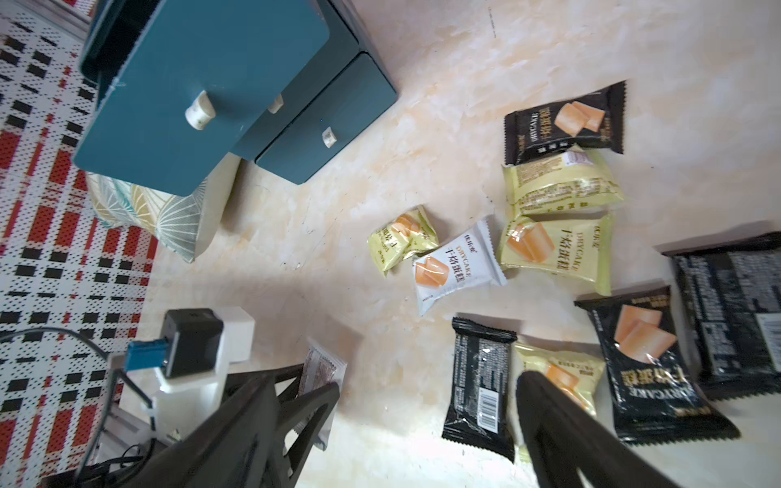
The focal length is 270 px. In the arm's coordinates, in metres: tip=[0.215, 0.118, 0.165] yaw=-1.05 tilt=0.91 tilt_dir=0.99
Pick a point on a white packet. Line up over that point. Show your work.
White packet: pixel (462, 265)
Going straight down, the gripper lands at: (489, 364)
Offset right in the image: about -0.014 m
Offset up in the image: about 0.074 m
Image right, in the arm's axes = (cos(yaw), sin(yaw)) = (cos(-1.05), sin(-1.05)) = (0.498, -0.867)
Image up, in the arm's axes = (-sin(yaw), cos(yaw)) = (0.867, 0.498)
Move = offset right * image right + offset up * image up = -0.014 * (0.498, -0.867) + 0.074 * (0.867, 0.498) = (0.057, 0.049) m
Goal = tip + move = (0.215, 0.118) + (0.057, 0.049) = (0.272, 0.167) m
Distance to move = sqrt(0.057^2 + 0.049^2) = 0.075 m
Lined up already (within 0.02 m)? 0.075 >= 0.02, so no
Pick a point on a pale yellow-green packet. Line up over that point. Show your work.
Pale yellow-green packet: pixel (565, 248)
Going straight down, the gripper lands at: (489, 364)
Offset right in the image: about 0.063 m
Offset up in the image: about 0.078 m
Image right, in the arm's axes = (cos(yaw), sin(yaw)) = (cos(-1.05), sin(-1.05)) = (0.498, -0.867)
Image up, in the arm's axes = (-sin(yaw), cos(yaw)) = (0.867, 0.498)
Move = offset right * image right + offset up * image up = 0.063 * (0.498, -0.867) + 0.078 * (0.867, 0.498) = (0.099, -0.016) m
Goal = tip + move = (0.215, 0.118) + (0.099, -0.016) = (0.314, 0.102) m
Distance to move = sqrt(0.099^2 + (-0.016)^2) = 0.100 m
Lined up already (within 0.02 m)? 0.100 >= 0.02, so no
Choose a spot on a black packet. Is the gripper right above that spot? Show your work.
Black packet: pixel (663, 410)
Going straight down, the gripper lands at: (489, 364)
Offset right in the image: about 0.096 m
Offset up in the image: about -0.019 m
Image right, in the arm's axes = (cos(yaw), sin(yaw)) = (cos(-1.05), sin(-1.05)) = (0.498, -0.867)
Image up, in the arm's axes = (-sin(yaw), cos(yaw)) = (0.867, 0.498)
Move = offset right * image right + offset up * image up = 0.096 * (0.498, -0.867) + (-0.019) * (0.867, 0.498) = (0.031, -0.093) m
Goal = tip + move = (0.215, 0.118) + (0.031, -0.093) = (0.246, 0.025) m
Distance to move = sqrt(0.031^2 + (-0.093)^2) = 0.098 m
Lined up (within 0.02 m)? 0.098 >= 0.02, so no
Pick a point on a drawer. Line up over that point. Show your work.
Drawer: pixel (359, 95)
Going straight down, the gripper lands at: (489, 364)
Offset right in the image: about -0.111 m
Offset up in the image: about 0.267 m
Image right, in the arm's axes = (cos(yaw), sin(yaw)) = (cos(-1.05), sin(-1.05)) = (0.498, -0.867)
Image up, in the arm's axes = (-sin(yaw), cos(yaw)) = (0.867, 0.498)
Move = offset right * image right + offset up * image up = -0.111 * (0.498, -0.867) + 0.267 * (0.867, 0.498) = (0.176, 0.229) m
Goal = tip + move = (0.215, 0.118) + (0.176, 0.229) = (0.391, 0.347) m
Distance to move = sqrt(0.176^2 + 0.229^2) = 0.289 m
Lined up already (within 0.02 m)? 0.289 >= 0.02, so no
